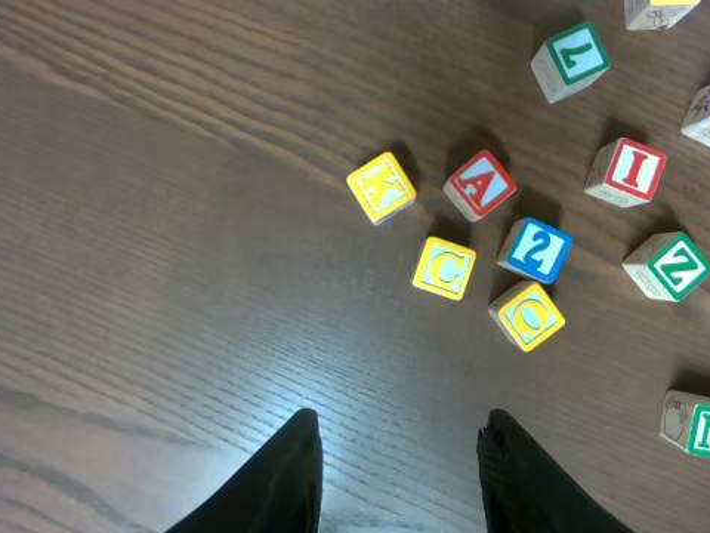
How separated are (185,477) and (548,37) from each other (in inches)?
14.21

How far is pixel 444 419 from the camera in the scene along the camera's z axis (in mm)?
300

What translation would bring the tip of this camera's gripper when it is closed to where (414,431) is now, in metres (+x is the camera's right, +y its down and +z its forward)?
(0.031, 0.070, 0.206)

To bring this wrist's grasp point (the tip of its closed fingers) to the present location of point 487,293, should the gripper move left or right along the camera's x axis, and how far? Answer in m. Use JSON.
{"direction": "right", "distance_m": 0.076}

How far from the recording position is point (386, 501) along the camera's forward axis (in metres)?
0.30

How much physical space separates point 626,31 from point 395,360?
10.06 inches

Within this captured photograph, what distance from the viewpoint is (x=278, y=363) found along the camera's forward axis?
0.31 metres

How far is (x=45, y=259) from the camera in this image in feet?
1.04

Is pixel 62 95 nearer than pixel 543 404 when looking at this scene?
No

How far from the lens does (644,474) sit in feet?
0.95

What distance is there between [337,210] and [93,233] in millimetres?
154

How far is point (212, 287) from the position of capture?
0.31 m

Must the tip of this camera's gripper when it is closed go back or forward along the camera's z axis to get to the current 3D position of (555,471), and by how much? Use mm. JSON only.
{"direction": "back", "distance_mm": 28}

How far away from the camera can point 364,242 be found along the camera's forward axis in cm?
30.2

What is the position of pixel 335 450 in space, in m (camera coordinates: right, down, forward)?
(-0.012, 0.116, 0.305)

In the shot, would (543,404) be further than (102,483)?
No

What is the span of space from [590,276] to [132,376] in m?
0.30

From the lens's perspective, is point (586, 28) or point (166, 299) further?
point (166, 299)

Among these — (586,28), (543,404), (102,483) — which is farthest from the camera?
(102,483)

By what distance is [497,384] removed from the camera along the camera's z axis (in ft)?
0.97

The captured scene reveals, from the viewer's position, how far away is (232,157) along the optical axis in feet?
1.01

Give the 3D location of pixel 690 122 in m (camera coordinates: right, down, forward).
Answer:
(0.208, -0.090, 0.280)

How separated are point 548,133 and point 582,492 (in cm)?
27.5

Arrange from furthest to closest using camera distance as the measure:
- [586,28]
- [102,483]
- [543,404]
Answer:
[102,483] → [543,404] → [586,28]

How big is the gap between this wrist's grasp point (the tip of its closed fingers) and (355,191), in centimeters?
19.3

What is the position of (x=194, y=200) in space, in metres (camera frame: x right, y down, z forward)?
(-0.099, -0.041, 0.310)

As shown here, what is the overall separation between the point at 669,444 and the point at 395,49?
12.07 inches
